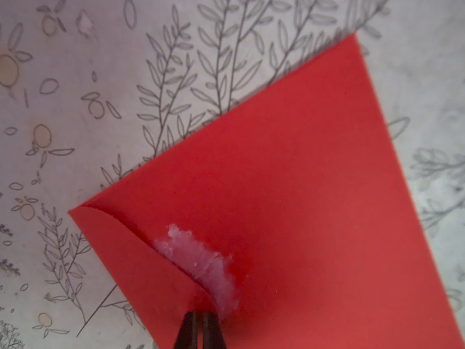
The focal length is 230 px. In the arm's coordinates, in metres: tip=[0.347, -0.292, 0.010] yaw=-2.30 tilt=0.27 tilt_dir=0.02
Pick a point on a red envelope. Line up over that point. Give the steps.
Red envelope: at (283, 186)
Going straight down, the gripper lands at: (206, 320)
Offset right in the picture ≈ 0.025 m
Offset up in the picture ≈ 0.056 m
Picture right, in the arm's axes = (cos(yaw), sin(yaw)) = (cos(-2.30), sin(-2.30)) = (-0.666, -0.746)
Picture up, in the arm's axes = (-sin(yaw), cos(yaw)) = (0.746, -0.666)
Move = offset right * picture right + offset up * picture up = 0.025 * (-0.666, -0.746) + 0.056 * (0.746, -0.666) = (0.025, -0.056) m
Goal = tip + move = (0.347, -0.292) + (0.025, -0.056) = (0.372, -0.348) m
Distance to move = sqrt(0.025^2 + (-0.056)^2) = 0.061 m
Lined up to begin with (within 0.02 m)? 0.061 >= 0.02, so no
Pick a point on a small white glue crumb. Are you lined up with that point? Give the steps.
Small white glue crumb: at (204, 263)
Going straight down, the gripper lands at: (206, 320)
Offset right in the picture ≈ -0.001 m
Offset up in the picture ≈ 0.028 m
Picture right, in the arm's axes = (cos(yaw), sin(yaw)) = (cos(-2.30), sin(-2.30)) = (-0.666, -0.746)
Picture up, in the arm's axes = (-sin(yaw), cos(yaw)) = (0.746, -0.666)
Move = offset right * picture right + offset up * picture up = -0.001 * (-0.666, -0.746) + 0.028 * (0.746, -0.666) = (0.022, -0.018) m
Goal = tip + move = (0.347, -0.292) + (0.022, -0.018) = (0.369, -0.310) m
Distance to move = sqrt(0.022^2 + (-0.018)^2) = 0.028 m
Lined up (within 0.02 m)? 0.028 >= 0.02, so no
